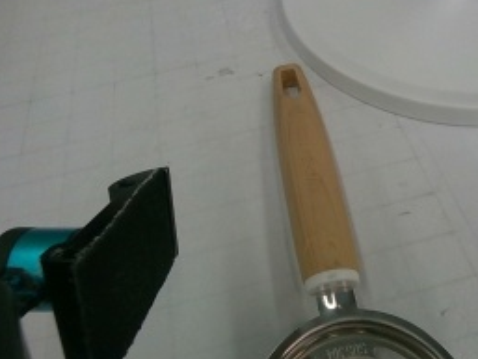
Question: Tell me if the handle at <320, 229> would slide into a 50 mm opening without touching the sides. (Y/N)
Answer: Y

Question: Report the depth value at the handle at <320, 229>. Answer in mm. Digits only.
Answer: 150

